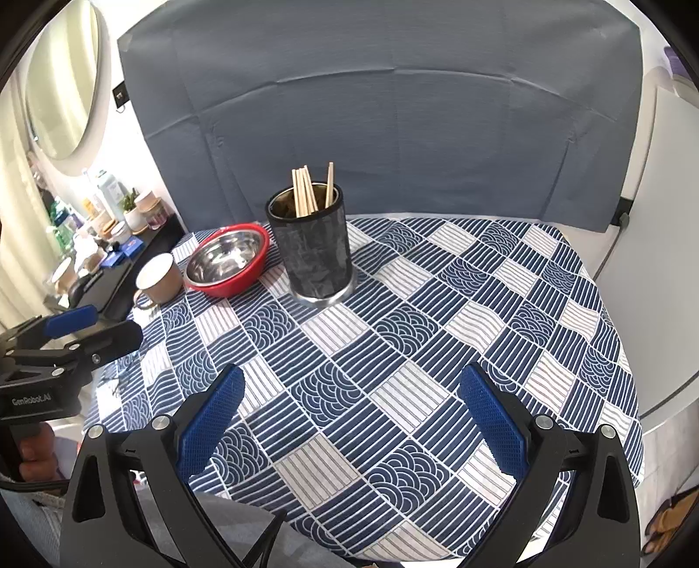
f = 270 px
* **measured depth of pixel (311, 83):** 14.2 in
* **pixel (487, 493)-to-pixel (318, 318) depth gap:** 7.9 in
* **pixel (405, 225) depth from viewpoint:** 21.1 in
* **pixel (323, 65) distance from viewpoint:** 13.1 in
